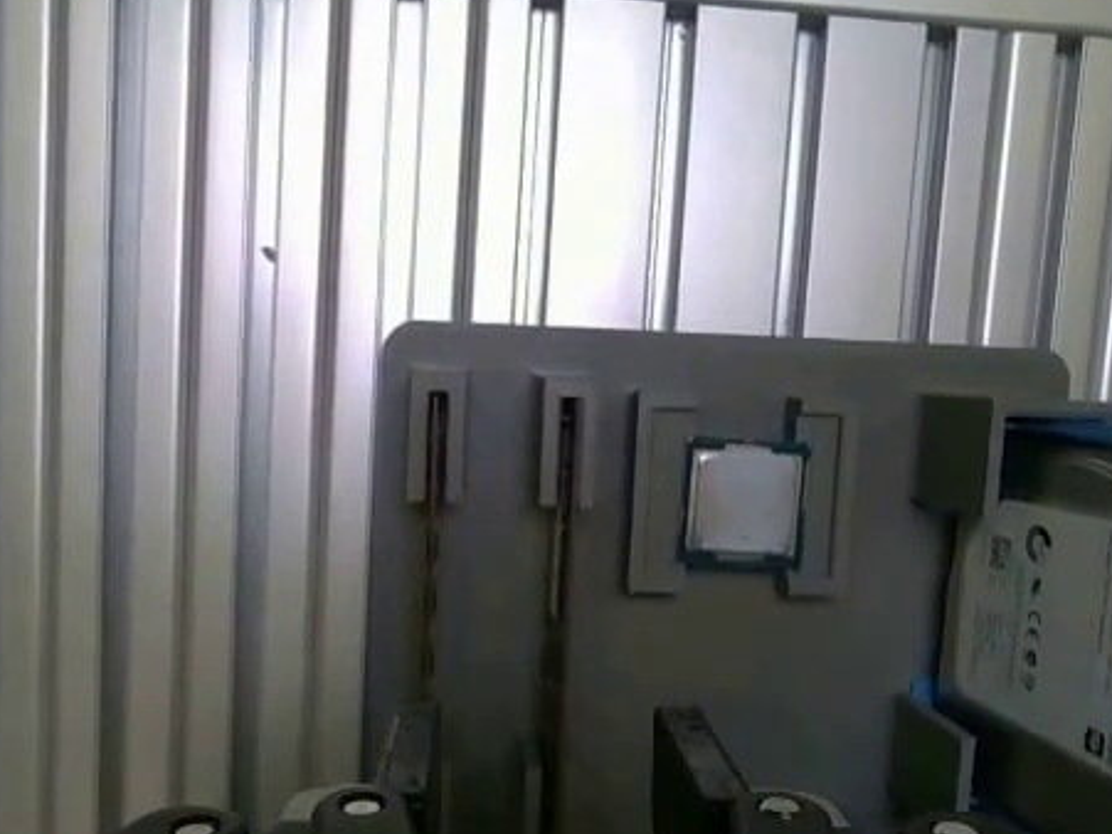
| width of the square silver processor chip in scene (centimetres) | 3 |
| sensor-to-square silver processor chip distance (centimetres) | 28 |
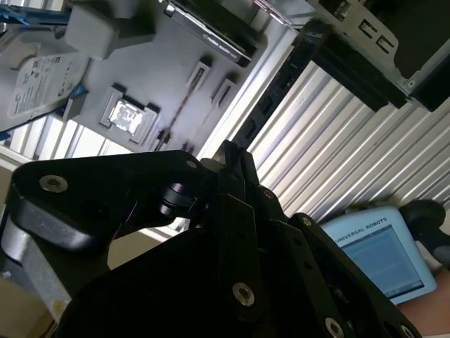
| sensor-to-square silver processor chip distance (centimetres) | 35 |
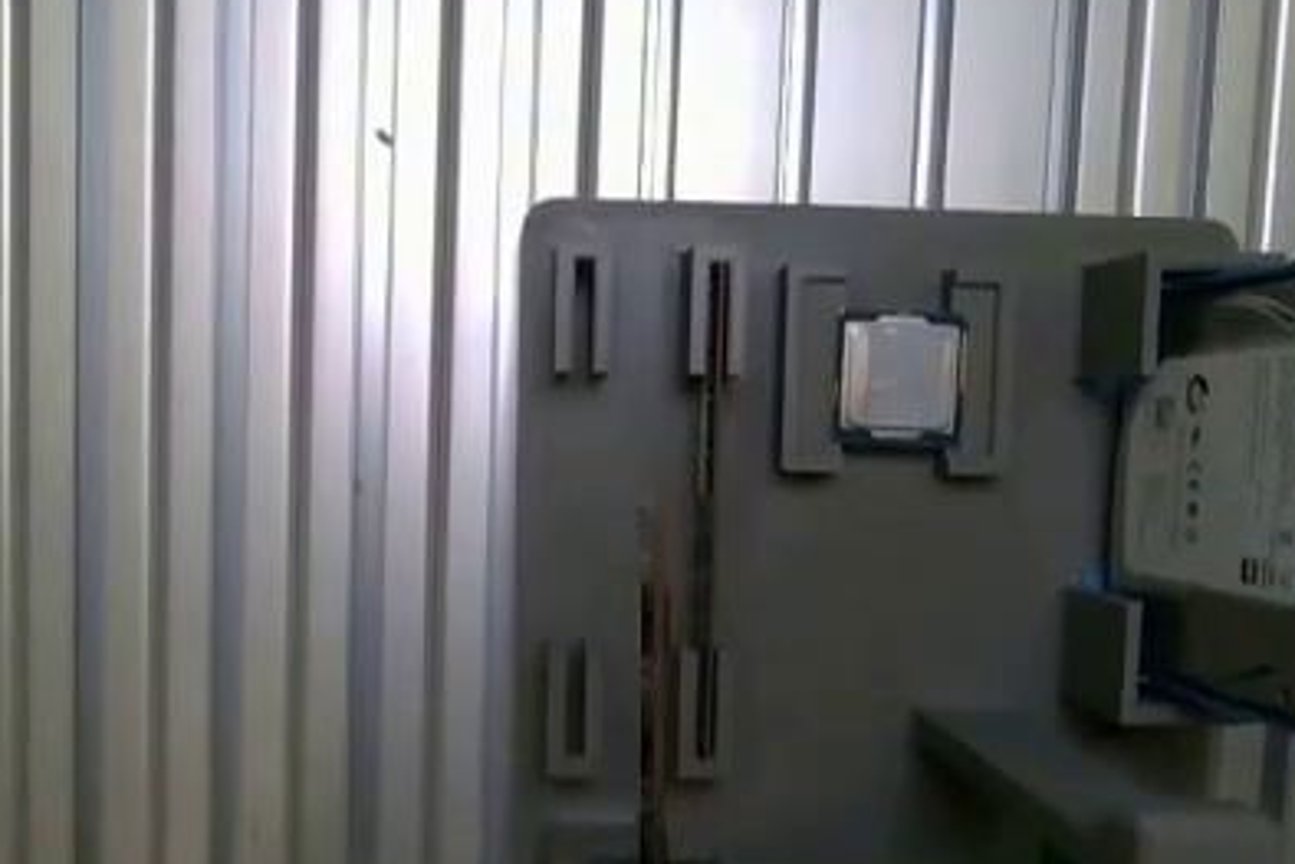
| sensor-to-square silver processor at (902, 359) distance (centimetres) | 36 |
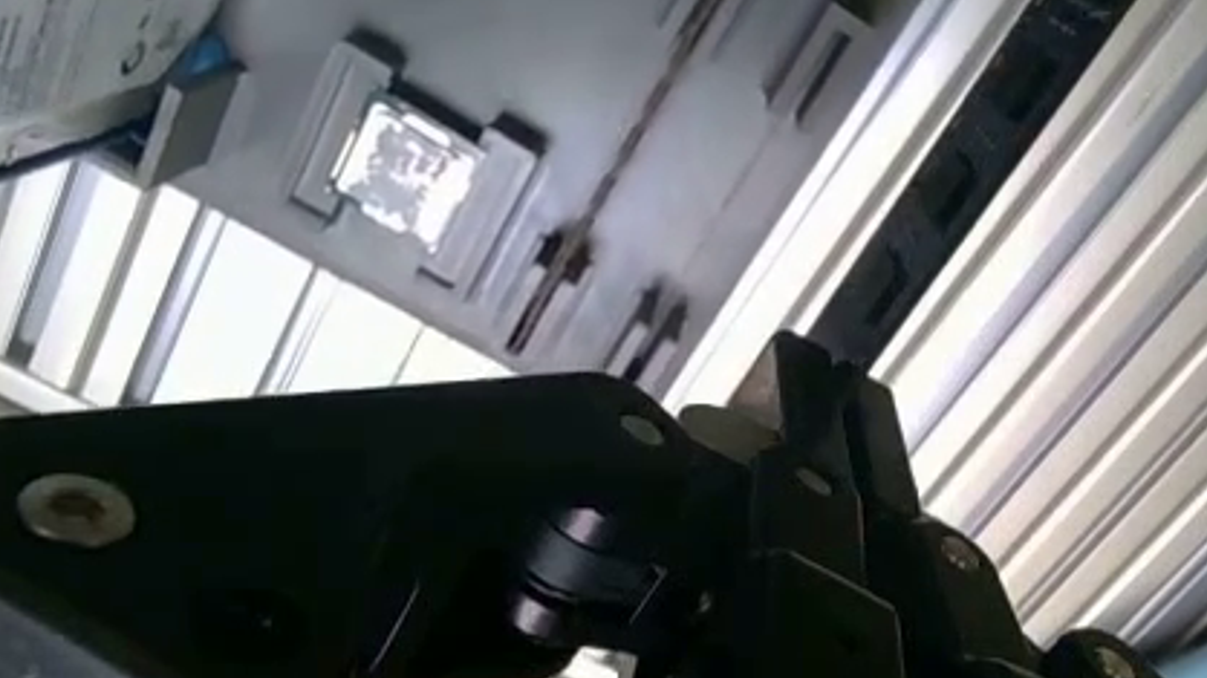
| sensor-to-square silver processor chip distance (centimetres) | 34 |
